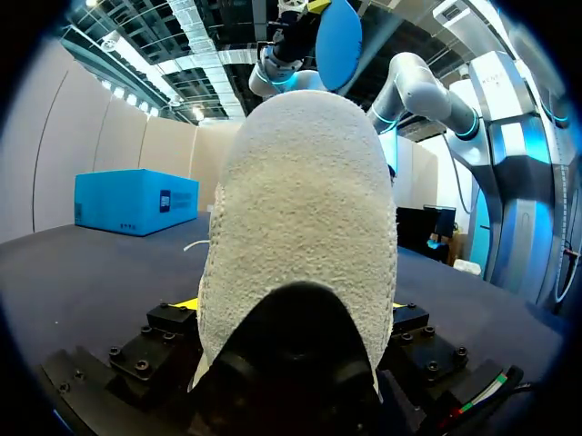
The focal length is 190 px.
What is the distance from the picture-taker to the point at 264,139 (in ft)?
0.199

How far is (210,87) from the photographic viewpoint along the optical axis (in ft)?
13.307

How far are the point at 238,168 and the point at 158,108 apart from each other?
21.302ft

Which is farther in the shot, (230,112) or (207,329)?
(230,112)

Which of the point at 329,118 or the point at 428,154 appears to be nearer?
the point at 329,118

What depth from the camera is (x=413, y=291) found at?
0.653ft

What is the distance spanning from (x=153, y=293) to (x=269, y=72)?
0.470m

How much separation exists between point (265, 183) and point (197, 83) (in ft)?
19.023

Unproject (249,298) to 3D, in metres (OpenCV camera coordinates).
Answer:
(-0.011, 0.022, 0.051)

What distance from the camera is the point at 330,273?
51 mm

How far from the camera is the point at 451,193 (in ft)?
7.224

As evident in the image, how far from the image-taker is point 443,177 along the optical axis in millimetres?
2341

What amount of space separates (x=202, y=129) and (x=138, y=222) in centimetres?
257.1

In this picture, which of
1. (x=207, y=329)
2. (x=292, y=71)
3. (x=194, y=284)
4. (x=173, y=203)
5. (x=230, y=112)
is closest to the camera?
(x=207, y=329)

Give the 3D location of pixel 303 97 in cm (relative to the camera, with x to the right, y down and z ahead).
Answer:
(0.5, -4.8, 6.2)

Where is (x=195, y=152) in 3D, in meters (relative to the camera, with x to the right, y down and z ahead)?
(-1.316, -0.989, 2.353)

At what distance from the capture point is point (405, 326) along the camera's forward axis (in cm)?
6.1

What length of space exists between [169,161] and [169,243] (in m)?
2.429

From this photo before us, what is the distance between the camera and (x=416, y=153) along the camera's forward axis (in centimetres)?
218.5

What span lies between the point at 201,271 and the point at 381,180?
22.9 centimetres

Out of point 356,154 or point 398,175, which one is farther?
point 398,175

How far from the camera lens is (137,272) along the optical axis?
172 millimetres

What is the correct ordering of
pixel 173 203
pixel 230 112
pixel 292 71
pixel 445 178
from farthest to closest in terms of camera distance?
1. pixel 230 112
2. pixel 445 178
3. pixel 173 203
4. pixel 292 71
